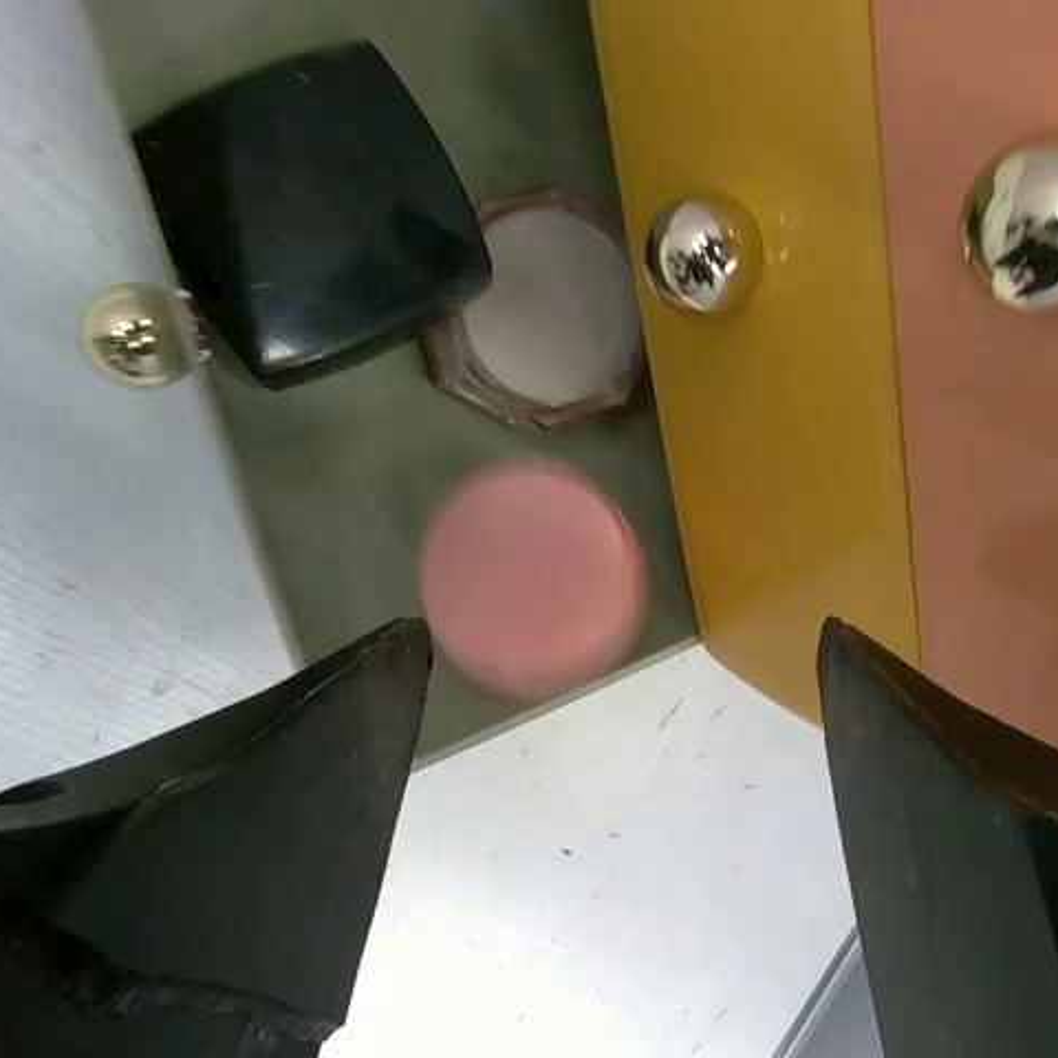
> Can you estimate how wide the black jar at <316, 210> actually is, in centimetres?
Approx. 6.7 centimetres.
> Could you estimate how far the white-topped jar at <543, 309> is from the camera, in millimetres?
Approx. 242 millimetres.
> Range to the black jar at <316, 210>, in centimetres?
Approx. 19.6 centimetres.
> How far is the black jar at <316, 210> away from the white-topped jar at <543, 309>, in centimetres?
Approx. 6.6 centimetres.
